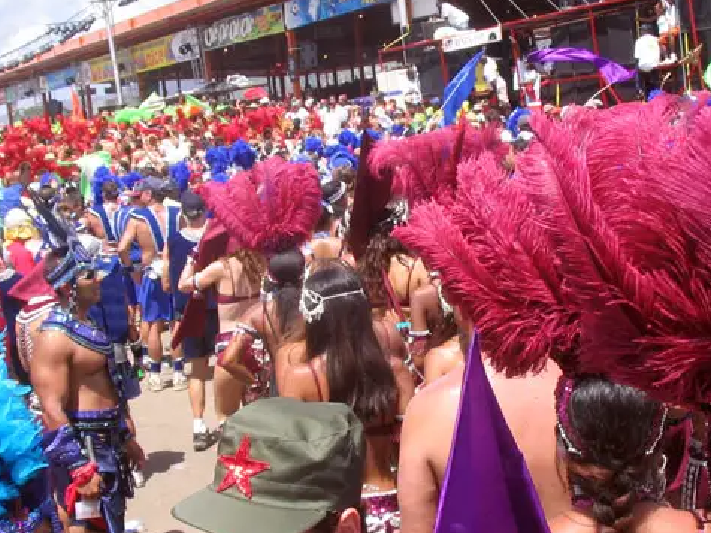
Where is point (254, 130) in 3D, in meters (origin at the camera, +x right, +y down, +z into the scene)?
(-1.78, -2.39, 16.99)

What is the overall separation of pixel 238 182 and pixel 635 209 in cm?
407

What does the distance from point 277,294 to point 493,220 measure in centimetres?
257

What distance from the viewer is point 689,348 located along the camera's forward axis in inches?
64.3

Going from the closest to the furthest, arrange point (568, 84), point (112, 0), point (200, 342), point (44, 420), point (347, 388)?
point (347, 388)
point (44, 420)
point (200, 342)
point (568, 84)
point (112, 0)

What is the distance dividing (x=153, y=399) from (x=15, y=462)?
657cm

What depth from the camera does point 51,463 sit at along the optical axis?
2851 millimetres

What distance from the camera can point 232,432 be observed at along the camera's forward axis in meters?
1.77

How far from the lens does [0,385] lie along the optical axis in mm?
2748

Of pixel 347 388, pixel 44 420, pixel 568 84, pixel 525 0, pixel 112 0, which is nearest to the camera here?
pixel 347 388

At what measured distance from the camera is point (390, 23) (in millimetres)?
34767

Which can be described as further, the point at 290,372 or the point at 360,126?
the point at 360,126

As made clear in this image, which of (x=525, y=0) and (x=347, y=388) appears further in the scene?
(x=525, y=0)

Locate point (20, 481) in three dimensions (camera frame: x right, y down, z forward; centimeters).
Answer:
(-93, 60, 264)

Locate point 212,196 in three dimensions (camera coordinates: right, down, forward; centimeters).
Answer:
(-82, -40, 555)

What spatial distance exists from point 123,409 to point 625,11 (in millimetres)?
12423

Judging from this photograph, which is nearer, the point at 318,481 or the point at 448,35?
the point at 318,481

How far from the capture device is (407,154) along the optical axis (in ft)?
17.0

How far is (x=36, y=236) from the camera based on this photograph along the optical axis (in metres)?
7.43

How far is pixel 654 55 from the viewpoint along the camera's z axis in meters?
13.1

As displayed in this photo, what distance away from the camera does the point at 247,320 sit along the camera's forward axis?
16.6 feet

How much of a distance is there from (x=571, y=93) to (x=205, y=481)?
10832 millimetres

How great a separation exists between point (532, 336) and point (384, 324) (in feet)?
7.51
